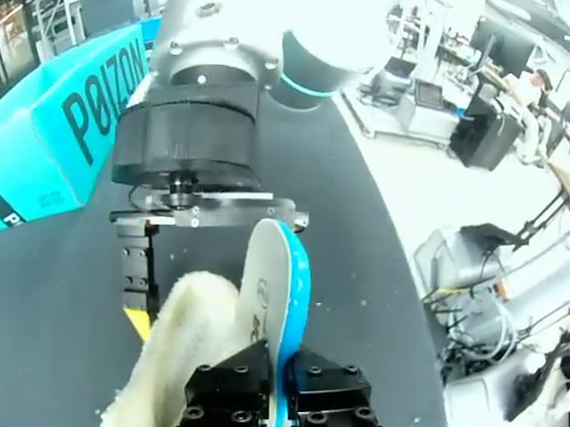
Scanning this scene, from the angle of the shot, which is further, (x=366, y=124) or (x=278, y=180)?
(x=366, y=124)

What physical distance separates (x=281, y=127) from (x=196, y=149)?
0.959ft

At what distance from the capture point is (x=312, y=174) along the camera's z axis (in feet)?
1.064

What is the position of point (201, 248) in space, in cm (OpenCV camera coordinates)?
(-8.0, 3.3, 24.4)

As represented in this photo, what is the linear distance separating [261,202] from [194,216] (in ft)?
0.134

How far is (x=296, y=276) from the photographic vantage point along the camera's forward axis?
0.094 metres

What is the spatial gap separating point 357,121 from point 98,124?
70.99 inches

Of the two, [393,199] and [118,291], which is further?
[393,199]

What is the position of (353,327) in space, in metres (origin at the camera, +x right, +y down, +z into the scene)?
(0.061, 0.098, 0.210)

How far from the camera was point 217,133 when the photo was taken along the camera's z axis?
0.384 feet

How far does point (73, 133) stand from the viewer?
239 mm

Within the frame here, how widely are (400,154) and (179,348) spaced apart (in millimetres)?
1830

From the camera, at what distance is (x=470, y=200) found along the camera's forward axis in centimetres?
152.0

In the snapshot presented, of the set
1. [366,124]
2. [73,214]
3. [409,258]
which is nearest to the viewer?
[73,214]

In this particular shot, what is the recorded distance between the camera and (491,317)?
0.666 metres

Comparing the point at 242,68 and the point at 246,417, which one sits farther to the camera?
the point at 242,68

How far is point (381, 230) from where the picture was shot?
0.926ft

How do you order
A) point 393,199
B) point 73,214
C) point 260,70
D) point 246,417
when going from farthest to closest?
point 393,199 > point 73,214 > point 260,70 > point 246,417

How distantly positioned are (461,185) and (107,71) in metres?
2.029

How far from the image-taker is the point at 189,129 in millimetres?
112

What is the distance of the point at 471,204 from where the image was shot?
1.494m

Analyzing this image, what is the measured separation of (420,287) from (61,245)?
1.113 metres

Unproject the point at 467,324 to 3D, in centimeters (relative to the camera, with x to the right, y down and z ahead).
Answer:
(71.7, 39.8, 77.0)
